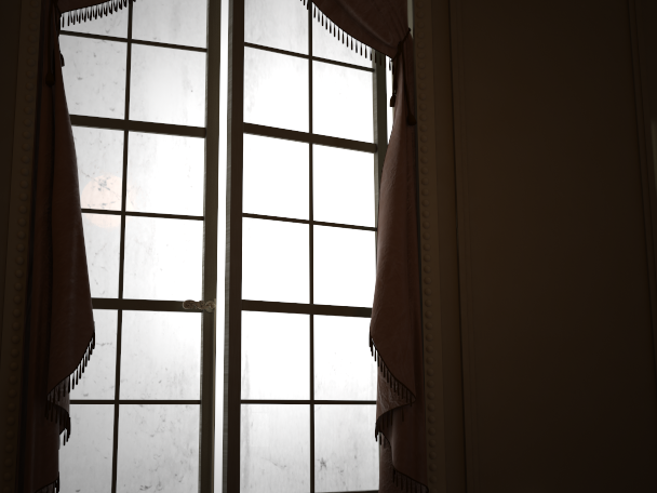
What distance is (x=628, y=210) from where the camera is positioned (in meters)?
3.39

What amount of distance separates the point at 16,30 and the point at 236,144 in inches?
31.6

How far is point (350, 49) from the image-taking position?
3628 mm

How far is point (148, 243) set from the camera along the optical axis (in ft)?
10.7

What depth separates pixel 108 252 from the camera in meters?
3.20

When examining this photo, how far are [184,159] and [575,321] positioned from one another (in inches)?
57.8

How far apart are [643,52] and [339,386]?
162cm

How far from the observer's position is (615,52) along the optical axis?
349 centimetres

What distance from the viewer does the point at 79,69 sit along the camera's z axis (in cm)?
327

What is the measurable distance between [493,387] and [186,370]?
40.9 inches

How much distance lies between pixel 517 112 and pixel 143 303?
4.86ft

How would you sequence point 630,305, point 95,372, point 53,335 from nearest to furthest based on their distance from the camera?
1. point 53,335
2. point 95,372
3. point 630,305

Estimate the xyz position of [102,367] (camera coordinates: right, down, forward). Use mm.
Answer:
(-742, 395, 3131)

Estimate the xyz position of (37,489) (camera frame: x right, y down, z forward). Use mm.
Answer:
(-820, 683, 2694)

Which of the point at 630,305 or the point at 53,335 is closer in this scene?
the point at 53,335

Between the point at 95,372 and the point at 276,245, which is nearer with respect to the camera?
the point at 95,372

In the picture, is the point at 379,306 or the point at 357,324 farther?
the point at 357,324

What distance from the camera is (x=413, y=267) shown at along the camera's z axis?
3253mm

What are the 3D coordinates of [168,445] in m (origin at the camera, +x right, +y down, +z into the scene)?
(-0.53, 0.66, 3.16)

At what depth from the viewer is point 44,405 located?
2.74m

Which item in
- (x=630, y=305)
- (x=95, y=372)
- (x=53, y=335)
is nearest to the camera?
(x=53, y=335)

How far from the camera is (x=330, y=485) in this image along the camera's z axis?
3293 millimetres

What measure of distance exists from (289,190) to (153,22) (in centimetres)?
77
